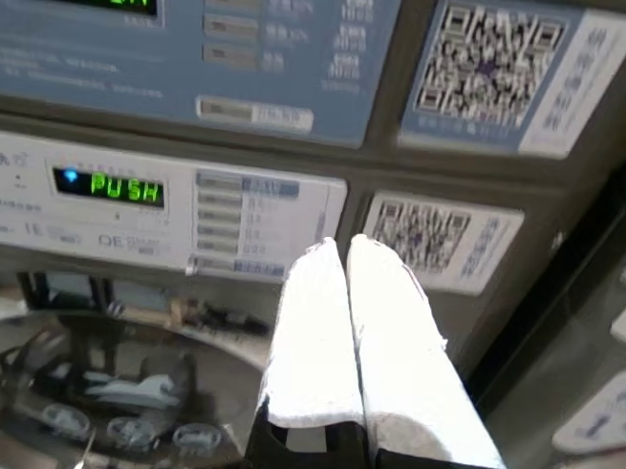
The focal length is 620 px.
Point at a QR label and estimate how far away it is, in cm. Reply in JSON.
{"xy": [496, 43], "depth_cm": 30.9}
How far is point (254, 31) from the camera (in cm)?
30.6
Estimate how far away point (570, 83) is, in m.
0.326
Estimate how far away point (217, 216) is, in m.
0.411
